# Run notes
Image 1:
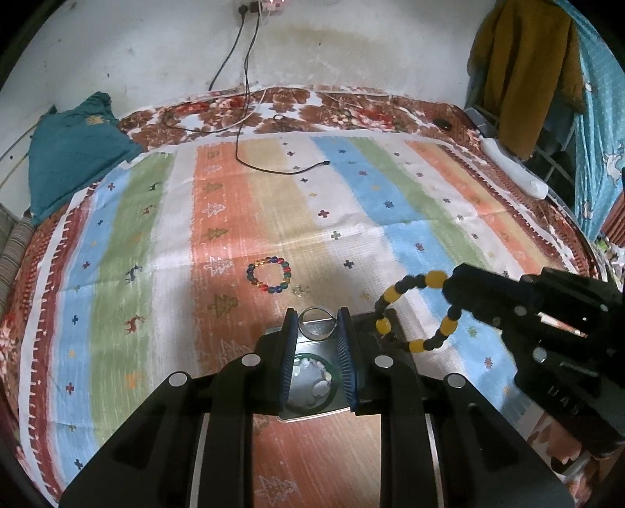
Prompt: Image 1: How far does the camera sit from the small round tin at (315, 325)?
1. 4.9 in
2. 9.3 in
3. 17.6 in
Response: 1. 4.9 in

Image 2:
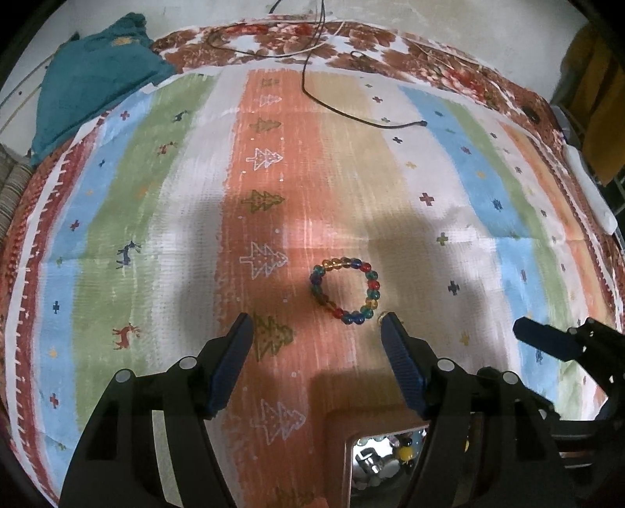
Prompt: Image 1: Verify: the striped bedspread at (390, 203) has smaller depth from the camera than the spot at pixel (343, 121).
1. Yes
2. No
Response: 1. Yes

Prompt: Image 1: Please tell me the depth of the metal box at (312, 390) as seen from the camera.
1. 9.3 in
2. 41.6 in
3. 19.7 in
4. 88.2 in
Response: 1. 9.3 in

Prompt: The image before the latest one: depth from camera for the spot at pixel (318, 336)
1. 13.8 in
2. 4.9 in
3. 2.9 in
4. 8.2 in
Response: 2. 4.9 in

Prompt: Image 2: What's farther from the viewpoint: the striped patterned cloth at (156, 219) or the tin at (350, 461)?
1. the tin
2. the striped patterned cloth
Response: 2. the striped patterned cloth

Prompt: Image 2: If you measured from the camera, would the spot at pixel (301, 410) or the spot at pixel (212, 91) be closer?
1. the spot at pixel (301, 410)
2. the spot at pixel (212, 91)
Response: 1. the spot at pixel (301, 410)

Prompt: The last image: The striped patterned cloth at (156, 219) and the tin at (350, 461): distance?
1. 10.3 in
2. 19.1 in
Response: 1. 10.3 in

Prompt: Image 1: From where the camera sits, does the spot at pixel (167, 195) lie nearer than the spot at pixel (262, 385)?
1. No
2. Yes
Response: 1. No

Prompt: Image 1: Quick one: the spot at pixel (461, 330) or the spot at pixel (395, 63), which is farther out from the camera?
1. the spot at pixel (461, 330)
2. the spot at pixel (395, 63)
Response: 2. the spot at pixel (395, 63)

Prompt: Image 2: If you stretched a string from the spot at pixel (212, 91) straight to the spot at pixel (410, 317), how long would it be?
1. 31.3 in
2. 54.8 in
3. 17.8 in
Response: 3. 17.8 in

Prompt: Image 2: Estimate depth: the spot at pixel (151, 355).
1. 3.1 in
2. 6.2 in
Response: 2. 6.2 in

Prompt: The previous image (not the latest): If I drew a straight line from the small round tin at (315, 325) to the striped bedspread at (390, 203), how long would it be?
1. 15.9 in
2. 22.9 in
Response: 1. 15.9 in

